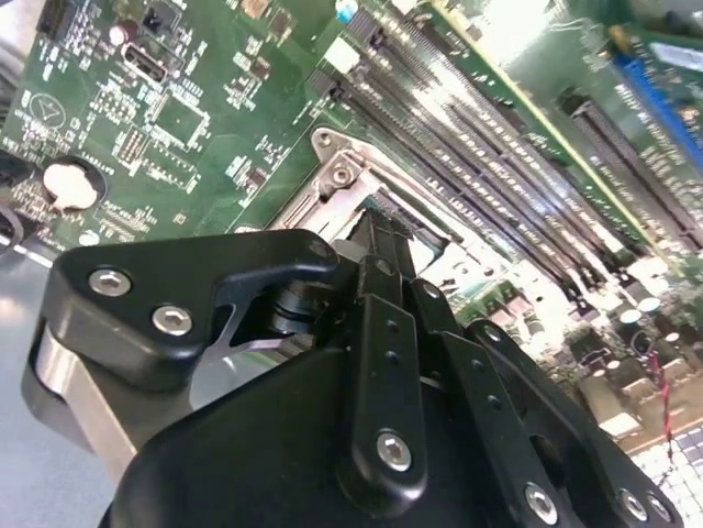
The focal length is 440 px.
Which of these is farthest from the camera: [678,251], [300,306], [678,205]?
[678,251]

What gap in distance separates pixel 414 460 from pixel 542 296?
0.164 m

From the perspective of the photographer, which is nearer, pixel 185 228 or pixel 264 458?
pixel 264 458

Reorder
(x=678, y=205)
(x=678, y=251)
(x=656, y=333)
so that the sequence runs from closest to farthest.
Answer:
1. (x=678, y=205)
2. (x=678, y=251)
3. (x=656, y=333)

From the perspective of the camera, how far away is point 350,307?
0.340 feet

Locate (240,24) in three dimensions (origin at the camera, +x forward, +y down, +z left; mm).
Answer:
(142, -78, 36)

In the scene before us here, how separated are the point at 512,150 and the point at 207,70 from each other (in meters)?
0.113

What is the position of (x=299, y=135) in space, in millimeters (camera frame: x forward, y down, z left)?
(163, -47, 19)

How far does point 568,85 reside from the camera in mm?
151

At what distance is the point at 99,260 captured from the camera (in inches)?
2.89

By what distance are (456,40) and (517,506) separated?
0.112m

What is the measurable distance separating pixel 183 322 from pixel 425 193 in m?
0.122

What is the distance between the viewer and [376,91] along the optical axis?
15.1cm

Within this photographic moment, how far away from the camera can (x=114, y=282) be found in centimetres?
7.1

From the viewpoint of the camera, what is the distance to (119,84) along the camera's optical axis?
0.504 ft

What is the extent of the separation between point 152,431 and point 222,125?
125 millimetres

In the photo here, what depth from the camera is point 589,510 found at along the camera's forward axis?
0.257 ft

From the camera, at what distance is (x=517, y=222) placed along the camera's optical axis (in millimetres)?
181

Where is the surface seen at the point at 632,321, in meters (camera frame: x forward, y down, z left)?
(0.211, 0.029, -0.139)

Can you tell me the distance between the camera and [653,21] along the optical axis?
0.373 ft

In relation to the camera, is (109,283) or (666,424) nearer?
(109,283)

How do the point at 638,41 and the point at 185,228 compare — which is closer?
the point at 638,41

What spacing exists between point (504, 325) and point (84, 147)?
198 millimetres
